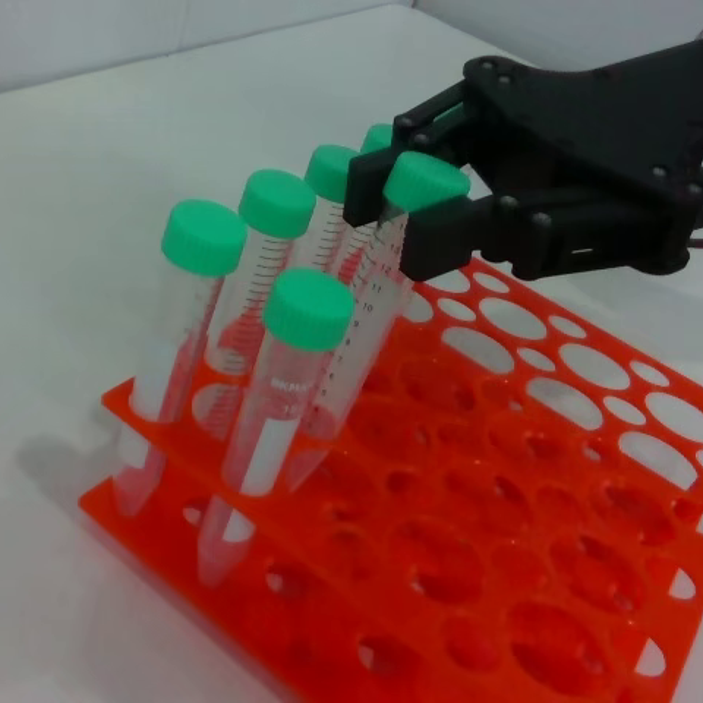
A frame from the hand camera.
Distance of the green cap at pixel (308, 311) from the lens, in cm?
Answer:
It's 20.4cm away.
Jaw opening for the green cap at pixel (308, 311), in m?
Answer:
I'd put it at 0.019m.
